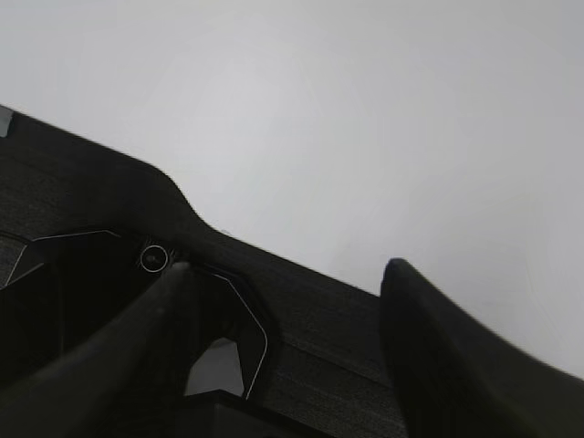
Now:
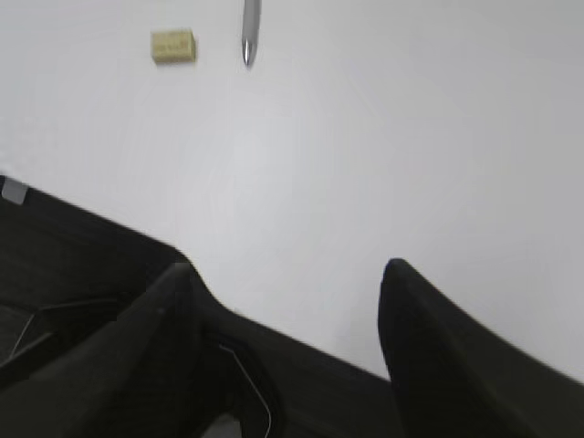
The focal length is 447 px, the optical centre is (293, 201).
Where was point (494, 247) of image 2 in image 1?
[504, 164]
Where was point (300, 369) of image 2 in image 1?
[296, 296]
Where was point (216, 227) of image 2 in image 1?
[203, 144]
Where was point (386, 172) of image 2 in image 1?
[390, 81]
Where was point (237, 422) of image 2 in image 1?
[234, 343]
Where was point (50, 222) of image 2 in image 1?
[36, 152]
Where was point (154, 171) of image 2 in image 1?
[131, 81]
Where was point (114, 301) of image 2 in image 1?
[107, 232]
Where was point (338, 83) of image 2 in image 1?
out of view
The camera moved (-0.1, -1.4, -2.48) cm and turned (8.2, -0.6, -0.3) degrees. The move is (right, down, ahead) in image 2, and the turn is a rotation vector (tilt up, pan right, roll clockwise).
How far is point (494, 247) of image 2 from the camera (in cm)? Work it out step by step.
Same point in image 1: (504, 164)
Lens distortion: small
Without the rotation = (504, 164) rotated by (-8.2, 0.6, 0.3) degrees = (509, 229)
Parallax in y = 229 - 247 = -18 px
Pixels from centre = 229 - 201 = 28 px
Depth = (focal length * move down - pixels from centre * move ahead) / parallax = (447 * (-1.4) - 28 * (-2.48)) / (-18) = (-625.8 - (-69.44)) / (-18) = -556.36 / (-18) = 30.9 cm
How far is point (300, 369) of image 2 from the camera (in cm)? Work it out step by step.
Same point in image 1: (296, 296)
Lens distortion: small
Without the rotation = (296, 296) rotated by (-8.2, 0.6, 0.3) degrees = (300, 365)
Parallax in y = 365 - 369 = -4 px, too small to triangulate
Estimated depth: about 94.0 cm
